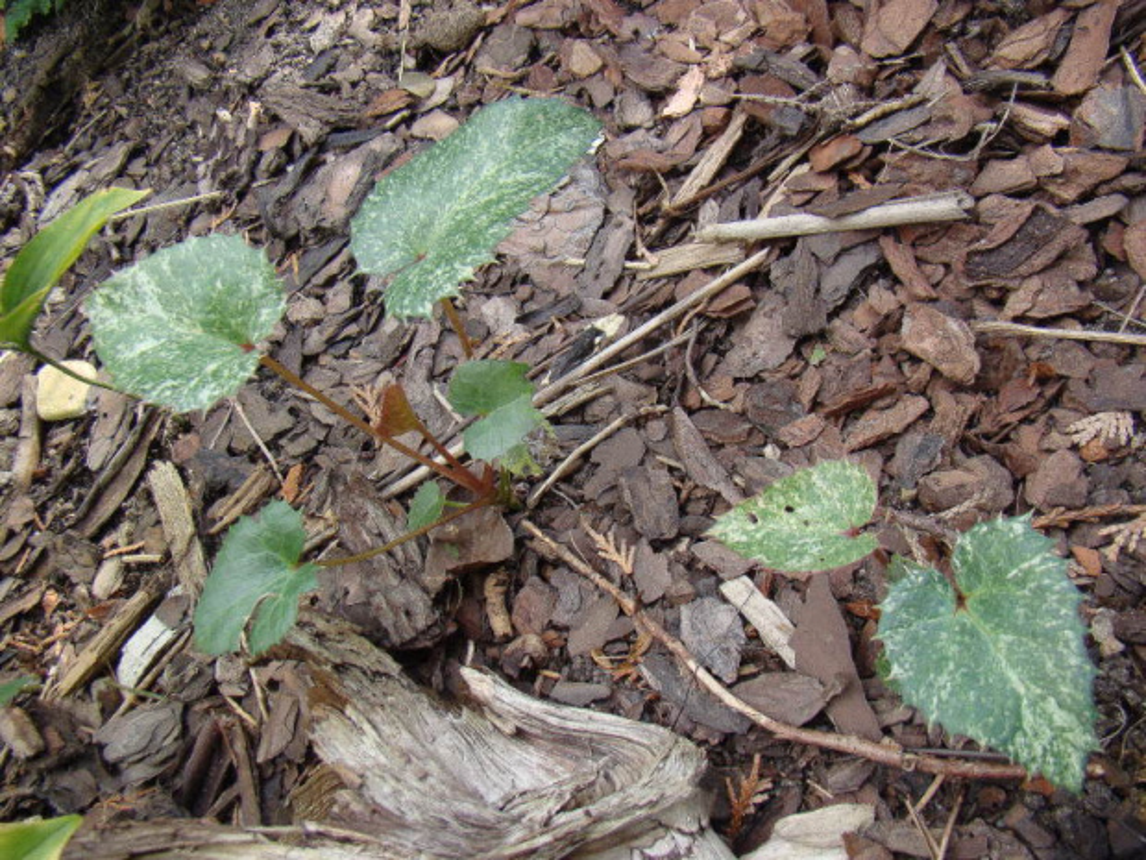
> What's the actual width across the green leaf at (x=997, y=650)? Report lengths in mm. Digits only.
83
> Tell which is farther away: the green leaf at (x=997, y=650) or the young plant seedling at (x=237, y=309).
young plant seedling
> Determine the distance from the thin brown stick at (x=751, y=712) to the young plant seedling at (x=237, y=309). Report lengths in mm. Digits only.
243
